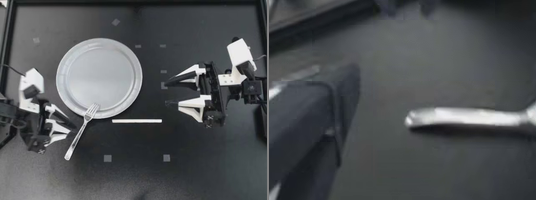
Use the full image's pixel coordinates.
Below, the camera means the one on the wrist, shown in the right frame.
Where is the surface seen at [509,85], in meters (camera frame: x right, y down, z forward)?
(0.089, -0.012, 0.502)

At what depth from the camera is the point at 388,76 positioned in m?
0.59

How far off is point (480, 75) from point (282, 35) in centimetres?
30.3

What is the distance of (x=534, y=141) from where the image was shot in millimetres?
446

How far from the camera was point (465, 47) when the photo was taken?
56.5 cm

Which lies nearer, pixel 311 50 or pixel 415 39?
pixel 415 39

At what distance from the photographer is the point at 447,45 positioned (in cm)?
58.0

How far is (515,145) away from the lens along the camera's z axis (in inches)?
17.77

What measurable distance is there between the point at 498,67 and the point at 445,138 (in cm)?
8.4

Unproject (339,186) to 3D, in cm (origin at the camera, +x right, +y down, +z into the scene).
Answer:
(-5.1, 7.1, 50.4)

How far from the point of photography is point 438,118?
1.655ft

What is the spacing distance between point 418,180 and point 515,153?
0.08m

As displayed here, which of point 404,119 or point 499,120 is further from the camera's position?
point 404,119

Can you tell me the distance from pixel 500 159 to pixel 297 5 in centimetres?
43.7

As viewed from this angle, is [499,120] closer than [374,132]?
Yes

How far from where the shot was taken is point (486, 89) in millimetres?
509

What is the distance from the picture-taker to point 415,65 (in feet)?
1.90
